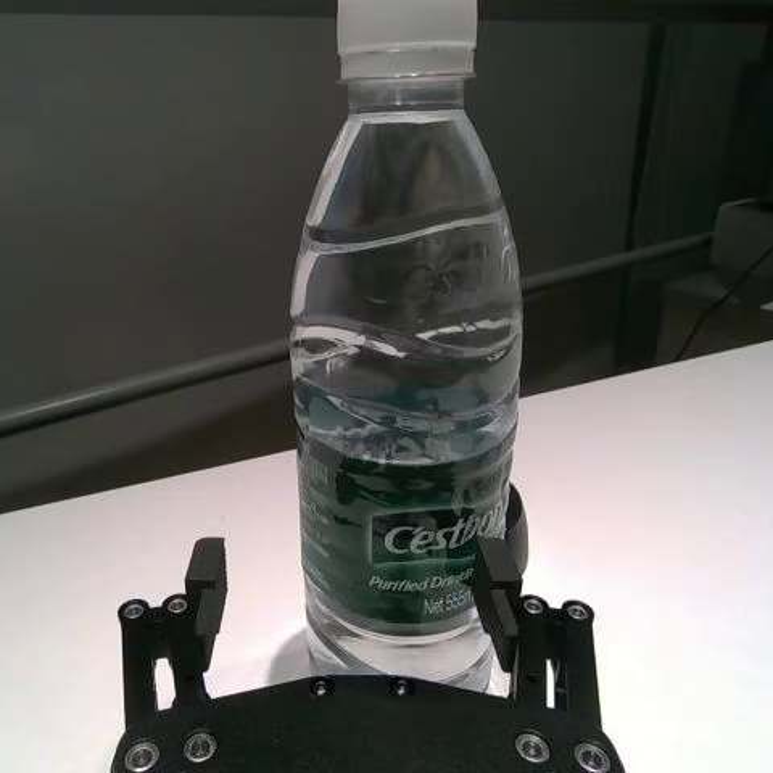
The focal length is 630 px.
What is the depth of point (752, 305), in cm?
90.8
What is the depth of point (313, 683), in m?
0.11
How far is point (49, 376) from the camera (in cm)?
75.7
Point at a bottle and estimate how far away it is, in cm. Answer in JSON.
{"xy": [406, 338], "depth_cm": 14.5}
